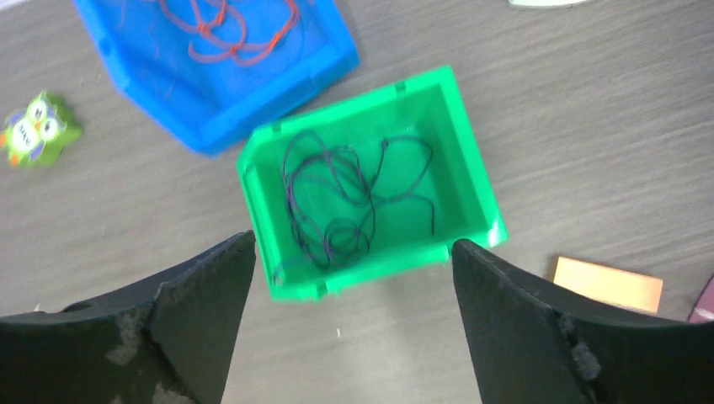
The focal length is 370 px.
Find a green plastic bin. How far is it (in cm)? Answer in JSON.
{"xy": [415, 107], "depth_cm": 26.8}
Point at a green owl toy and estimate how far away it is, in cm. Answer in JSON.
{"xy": [43, 130], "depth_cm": 35.0}
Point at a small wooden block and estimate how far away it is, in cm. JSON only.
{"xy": [620, 288], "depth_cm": 27.4}
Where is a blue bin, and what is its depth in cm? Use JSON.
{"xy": [209, 100], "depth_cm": 34.2}
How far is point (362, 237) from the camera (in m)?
0.32
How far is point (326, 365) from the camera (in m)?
0.32
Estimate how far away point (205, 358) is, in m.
0.10
